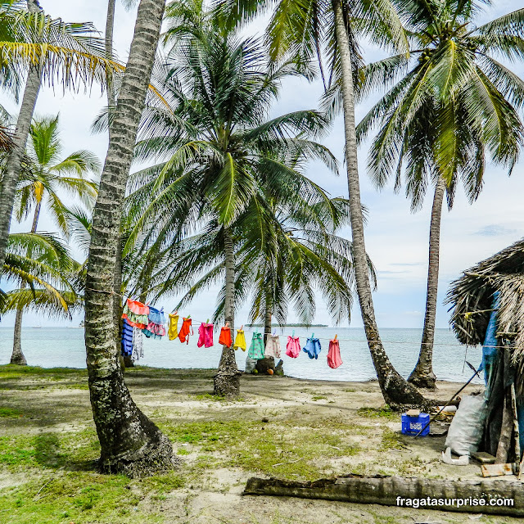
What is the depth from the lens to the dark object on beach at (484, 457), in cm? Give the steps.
Edges: (471, 457), (495, 457)
Actual size parallel to the image plane ≈ 35.2 cm
Size in the image = 495 - 471 = 24 px
Focal length ≈ 420 px
Depth = focal length · actual size / size in the image = 420 · 35.2 / 24 = 616.0 cm
